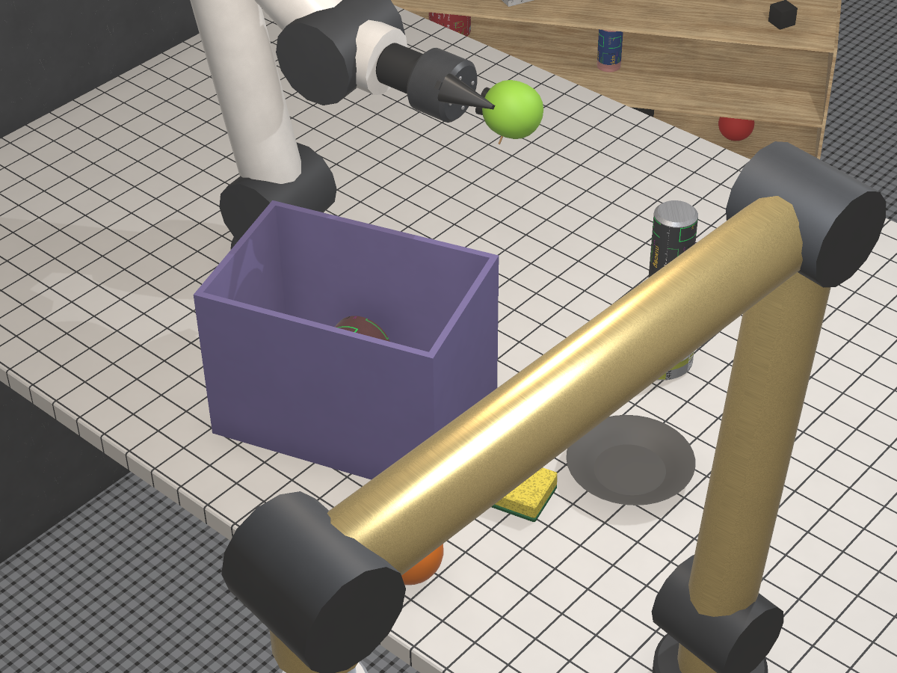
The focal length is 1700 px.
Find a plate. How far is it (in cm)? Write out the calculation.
Location: (632, 461)
Edges: (566, 460), (694, 460)
Span in the image = 694 - 566 = 128 px
Physical span ~ 15.2 cm
Depth = focal length * physical span / span in the image = 1700 * 15.2 / 128 = 201.9 cm
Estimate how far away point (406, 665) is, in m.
2.841
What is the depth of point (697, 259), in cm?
136.1
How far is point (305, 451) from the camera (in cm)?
205.0
